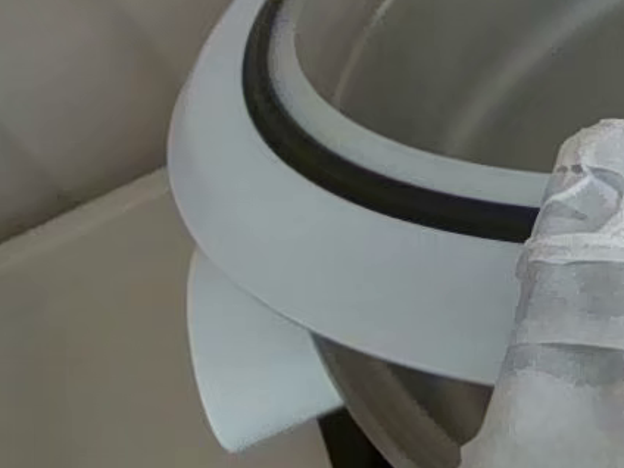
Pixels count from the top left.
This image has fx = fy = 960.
Input: How far off is the surface at <109, 189> from whoever took this picture? Write numbers in words.
Output: Four hundred ninety-four millimetres
Input: Estimate the distance from the camera to the surface at <119, 187>. Write numbers in words.
Output: Four hundred ninety-two millimetres
Input: Looking at this photo, what's the depth of the surface at <69, 61>? Write numbers in words.
Output: Four hundred forty-one millimetres
Input: Guess how far the surface at <130, 94> is from the lens. Write numbers in words.
Output: Four hundred fifty-eight millimetres
Input: camera to the surface at <164, 424> distance pls
Write numbers in words.
Output: Four hundred seventeen millimetres
Input: What is the distance between the camera and the surface at <178, 275>? Write numbers in words.
Output: Four hundred fifty-nine millimetres
Input: Find out if the surface at <118, 94> is farther than 200 millimetres from the camera
(yes/no)
Output: Yes
Input: What distance separates the surface at <69, 61> from the surface at <130, 94>? Write numbers in words.
Output: Thirty millimetres
